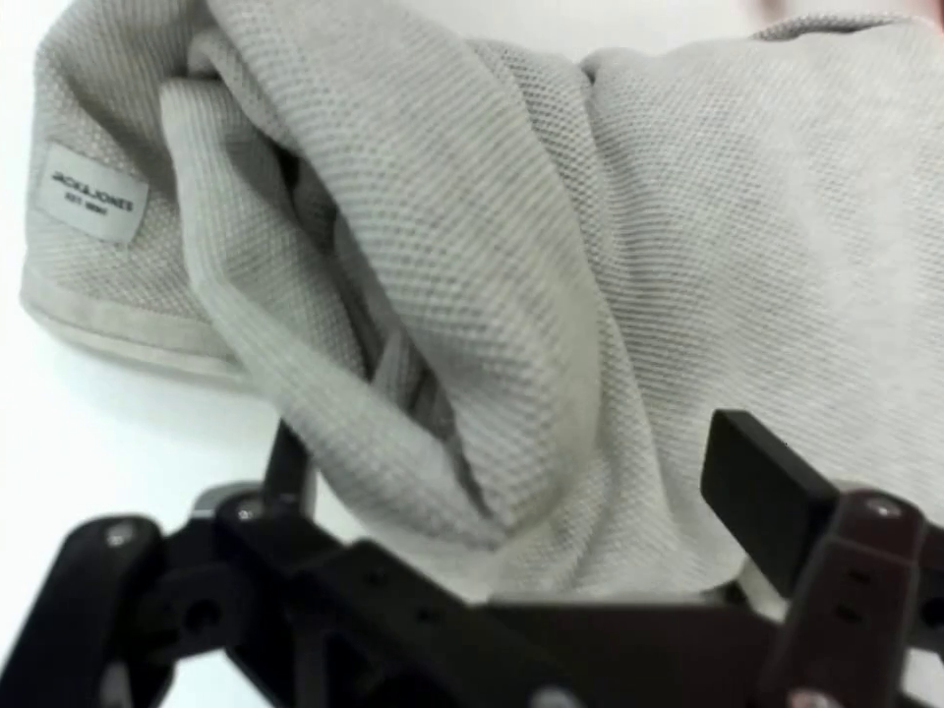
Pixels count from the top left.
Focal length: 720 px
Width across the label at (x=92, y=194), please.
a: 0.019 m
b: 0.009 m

a

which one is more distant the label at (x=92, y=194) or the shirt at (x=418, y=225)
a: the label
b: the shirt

a

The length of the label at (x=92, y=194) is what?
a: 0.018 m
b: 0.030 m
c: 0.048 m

b

